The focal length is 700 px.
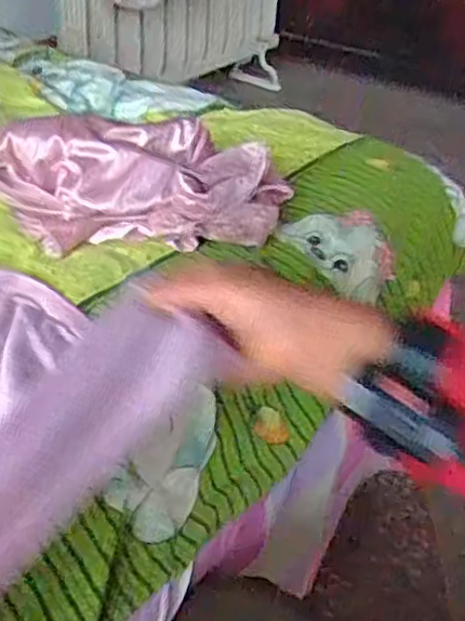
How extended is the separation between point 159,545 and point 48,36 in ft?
8.130

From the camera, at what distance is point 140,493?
0.476 metres

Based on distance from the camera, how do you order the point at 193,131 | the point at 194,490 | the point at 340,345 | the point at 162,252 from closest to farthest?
1. the point at 340,345
2. the point at 194,490
3. the point at 162,252
4. the point at 193,131

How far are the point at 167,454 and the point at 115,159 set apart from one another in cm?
33.8

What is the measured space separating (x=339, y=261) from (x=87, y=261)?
24.8 cm

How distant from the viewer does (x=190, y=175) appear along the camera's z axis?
0.702 meters

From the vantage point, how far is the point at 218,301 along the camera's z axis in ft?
1.438

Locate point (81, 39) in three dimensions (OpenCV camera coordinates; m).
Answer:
(-0.539, -0.967, 2.517)

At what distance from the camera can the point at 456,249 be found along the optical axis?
88.7 cm

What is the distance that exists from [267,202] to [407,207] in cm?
20.5

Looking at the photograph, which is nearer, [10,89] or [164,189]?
[164,189]

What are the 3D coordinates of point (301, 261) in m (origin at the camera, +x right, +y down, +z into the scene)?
(0.068, -0.049, 0.695)

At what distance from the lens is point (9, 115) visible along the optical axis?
0.978m

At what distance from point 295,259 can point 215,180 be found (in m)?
0.118

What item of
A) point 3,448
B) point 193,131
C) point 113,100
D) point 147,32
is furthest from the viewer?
point 147,32

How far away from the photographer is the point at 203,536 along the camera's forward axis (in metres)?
0.503

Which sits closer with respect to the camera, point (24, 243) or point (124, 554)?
point (124, 554)

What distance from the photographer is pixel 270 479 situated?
0.558m

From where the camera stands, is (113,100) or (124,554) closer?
(124,554)

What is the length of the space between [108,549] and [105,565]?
1.0 centimetres

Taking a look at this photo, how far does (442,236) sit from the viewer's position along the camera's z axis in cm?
88.3

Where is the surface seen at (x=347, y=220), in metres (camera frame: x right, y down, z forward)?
(0.127, -0.099, 0.771)

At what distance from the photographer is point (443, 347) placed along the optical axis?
0.425m
